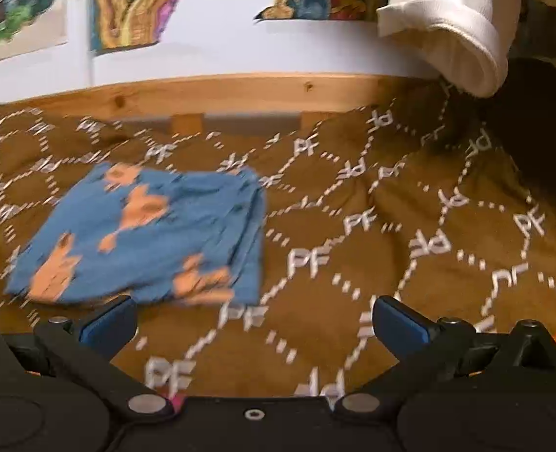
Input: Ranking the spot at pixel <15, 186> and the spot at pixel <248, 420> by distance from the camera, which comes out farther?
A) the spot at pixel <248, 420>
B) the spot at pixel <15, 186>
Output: B
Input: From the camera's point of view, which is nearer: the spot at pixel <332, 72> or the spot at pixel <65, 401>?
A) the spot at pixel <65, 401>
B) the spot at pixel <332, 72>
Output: A
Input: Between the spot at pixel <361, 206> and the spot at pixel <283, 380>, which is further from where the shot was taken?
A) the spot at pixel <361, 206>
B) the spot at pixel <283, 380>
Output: A
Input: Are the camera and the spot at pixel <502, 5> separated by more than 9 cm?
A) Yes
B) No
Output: A
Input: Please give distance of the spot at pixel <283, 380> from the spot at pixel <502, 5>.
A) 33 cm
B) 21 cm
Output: A
